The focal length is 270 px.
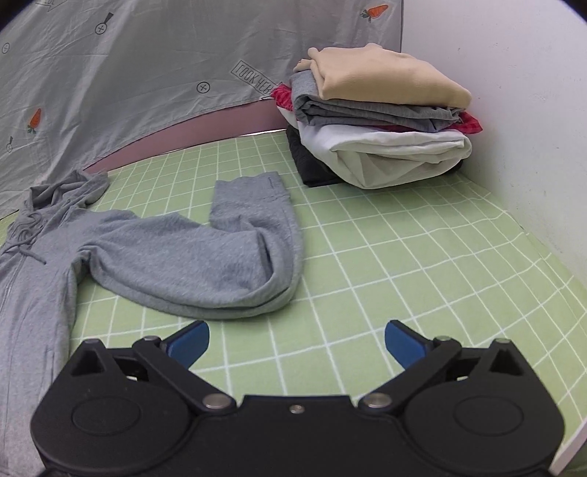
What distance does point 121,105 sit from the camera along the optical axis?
0.450 m

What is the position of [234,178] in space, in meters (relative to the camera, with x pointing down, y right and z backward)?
(-0.118, -0.101, -0.405)

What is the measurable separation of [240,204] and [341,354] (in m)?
0.208

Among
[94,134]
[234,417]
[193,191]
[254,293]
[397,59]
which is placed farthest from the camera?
[94,134]

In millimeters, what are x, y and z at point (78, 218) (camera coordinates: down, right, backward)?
(-59, -364, -340)

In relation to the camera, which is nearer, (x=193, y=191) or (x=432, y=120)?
(x=432, y=120)

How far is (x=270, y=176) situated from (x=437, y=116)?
24.5 cm

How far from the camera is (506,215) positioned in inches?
12.06

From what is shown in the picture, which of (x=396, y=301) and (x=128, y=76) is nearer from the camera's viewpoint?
(x=396, y=301)

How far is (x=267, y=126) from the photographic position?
1.851 ft

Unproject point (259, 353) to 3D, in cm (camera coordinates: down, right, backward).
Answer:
(7.4, -3.0, -19.5)

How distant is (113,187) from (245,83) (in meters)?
0.353

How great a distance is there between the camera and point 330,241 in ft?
0.936

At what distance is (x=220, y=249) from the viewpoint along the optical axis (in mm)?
251

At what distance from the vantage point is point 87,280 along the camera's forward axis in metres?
0.254

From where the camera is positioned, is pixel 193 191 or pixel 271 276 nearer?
pixel 271 276

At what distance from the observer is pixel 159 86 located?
45.7 centimetres

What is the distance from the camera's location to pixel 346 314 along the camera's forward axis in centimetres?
21.8

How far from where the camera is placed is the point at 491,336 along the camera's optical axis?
0.186m

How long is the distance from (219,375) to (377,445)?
0.542 ft

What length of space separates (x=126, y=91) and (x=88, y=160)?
19.0 cm

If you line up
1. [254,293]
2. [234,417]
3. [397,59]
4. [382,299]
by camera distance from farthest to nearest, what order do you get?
1. [397,59]
2. [382,299]
3. [254,293]
4. [234,417]

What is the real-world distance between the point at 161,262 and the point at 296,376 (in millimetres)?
176
